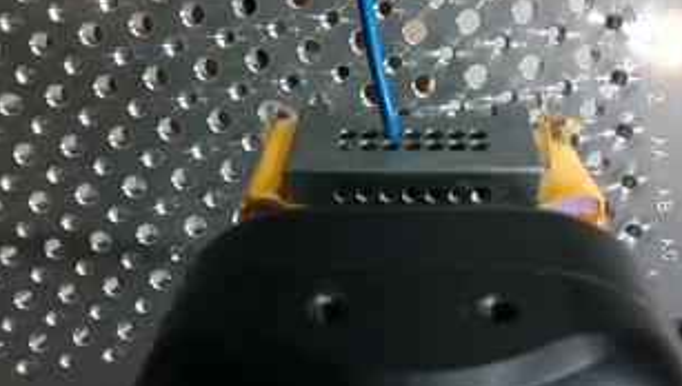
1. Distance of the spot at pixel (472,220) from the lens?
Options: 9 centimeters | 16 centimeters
9 centimeters
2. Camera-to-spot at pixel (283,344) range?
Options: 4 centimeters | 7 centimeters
7 centimeters
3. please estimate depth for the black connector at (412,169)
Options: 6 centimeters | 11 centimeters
11 centimeters
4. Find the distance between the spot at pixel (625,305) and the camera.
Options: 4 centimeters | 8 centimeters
8 centimeters
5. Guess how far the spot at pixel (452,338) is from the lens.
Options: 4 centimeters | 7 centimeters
7 centimeters
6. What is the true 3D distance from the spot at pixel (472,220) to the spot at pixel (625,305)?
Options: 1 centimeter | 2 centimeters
2 centimeters
